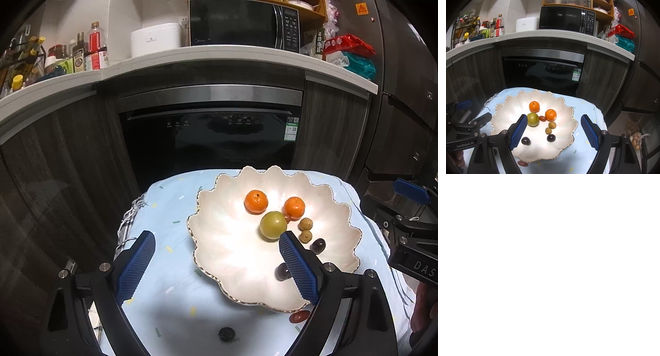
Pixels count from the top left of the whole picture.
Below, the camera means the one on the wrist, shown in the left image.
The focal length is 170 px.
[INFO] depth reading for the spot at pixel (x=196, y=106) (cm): 44.8
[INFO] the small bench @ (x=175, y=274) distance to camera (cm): 23.1
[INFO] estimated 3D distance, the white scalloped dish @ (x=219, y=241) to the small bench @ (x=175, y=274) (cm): 9.1
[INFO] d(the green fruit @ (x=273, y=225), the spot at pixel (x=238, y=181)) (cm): 11.9
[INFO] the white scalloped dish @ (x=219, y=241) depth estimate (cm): 26.9
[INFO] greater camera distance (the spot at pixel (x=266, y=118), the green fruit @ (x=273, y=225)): spot at pixel (x=266, y=118)
